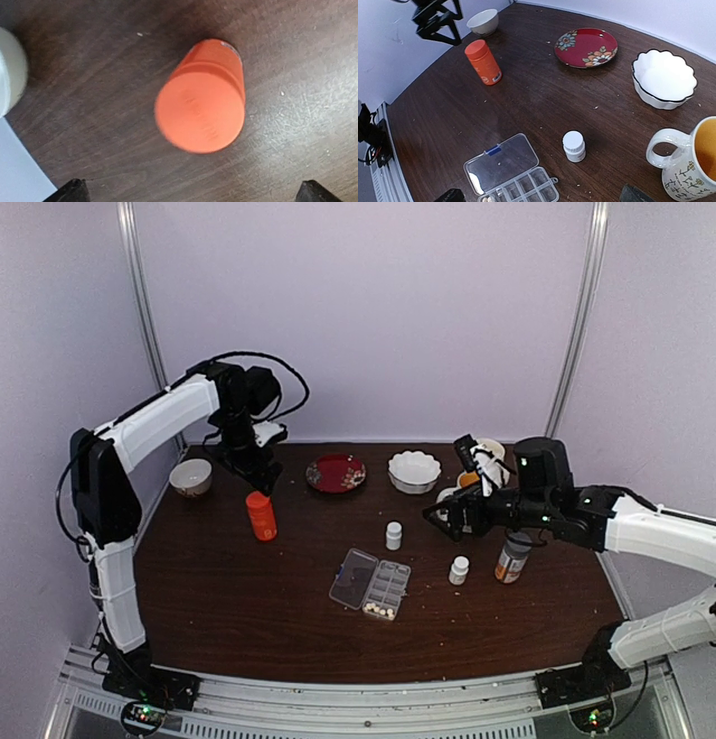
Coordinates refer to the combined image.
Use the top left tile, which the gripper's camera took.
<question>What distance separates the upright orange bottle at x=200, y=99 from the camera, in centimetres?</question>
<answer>14.2</answer>
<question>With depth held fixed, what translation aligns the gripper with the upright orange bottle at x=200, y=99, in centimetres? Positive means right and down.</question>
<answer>(0.4, -1.1)</answer>
